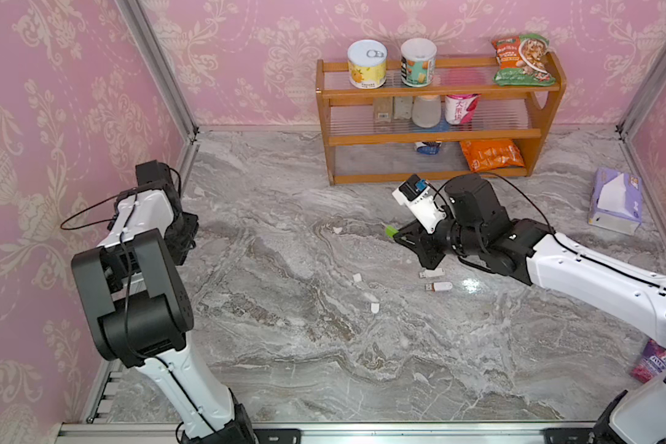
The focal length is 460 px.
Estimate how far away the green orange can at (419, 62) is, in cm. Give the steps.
Edge pixels: (419, 37), (419, 87)
Physical size ≈ 9.6 cm
Size in pixels = 87 - 37 = 50 px
Depth = focal length · physical size / size in pixels = 460 · 9.6 / 50 = 88.3 cm
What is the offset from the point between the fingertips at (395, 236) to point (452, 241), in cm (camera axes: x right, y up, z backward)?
8.6, 1.0, 11.7
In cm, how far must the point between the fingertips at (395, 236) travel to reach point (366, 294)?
18.2
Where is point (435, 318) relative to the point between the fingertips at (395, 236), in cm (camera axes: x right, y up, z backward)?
8.1, -17.2, -7.7
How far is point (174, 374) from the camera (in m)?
0.553
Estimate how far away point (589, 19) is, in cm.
100.7
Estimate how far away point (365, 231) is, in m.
1.029
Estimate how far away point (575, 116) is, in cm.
124.3
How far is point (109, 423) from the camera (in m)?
0.792
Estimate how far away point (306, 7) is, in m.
0.989
